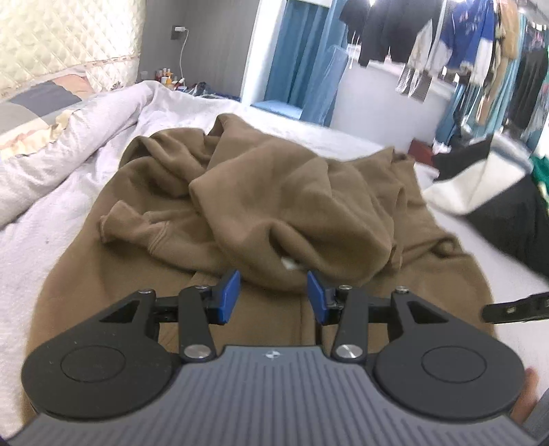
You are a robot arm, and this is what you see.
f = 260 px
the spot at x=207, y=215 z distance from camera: 0.23 metres
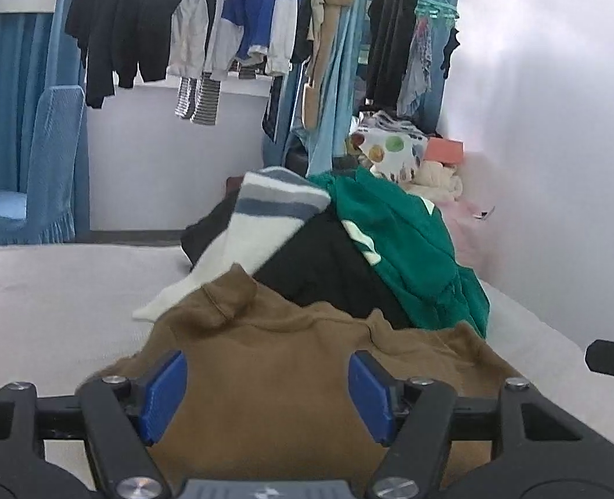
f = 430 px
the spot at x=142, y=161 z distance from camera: 2.42 metres
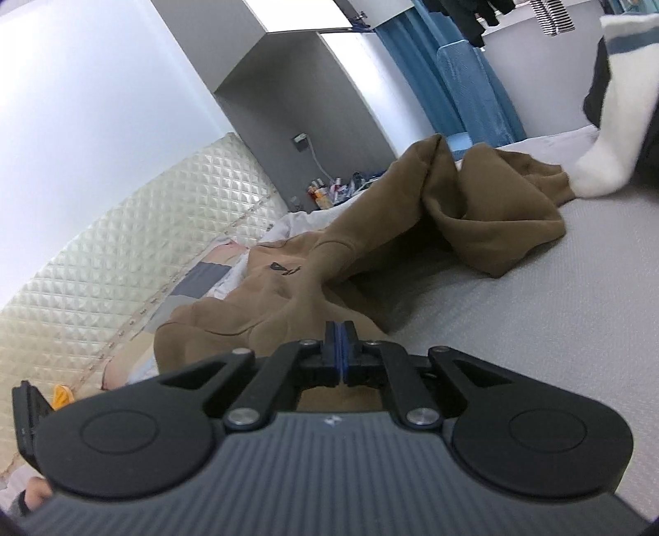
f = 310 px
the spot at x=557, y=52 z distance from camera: 1.29 metres
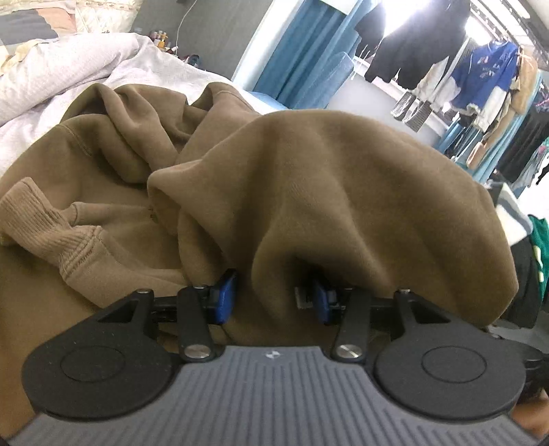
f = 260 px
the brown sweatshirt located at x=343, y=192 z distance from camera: 0.12 metres
